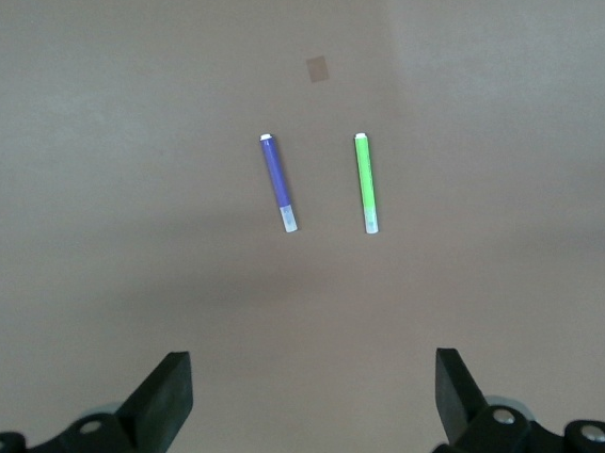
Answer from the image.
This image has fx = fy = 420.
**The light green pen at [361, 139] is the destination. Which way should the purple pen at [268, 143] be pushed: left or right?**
Right

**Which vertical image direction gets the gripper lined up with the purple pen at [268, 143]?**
Up

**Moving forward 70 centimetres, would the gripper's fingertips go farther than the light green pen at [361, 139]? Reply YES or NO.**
YES

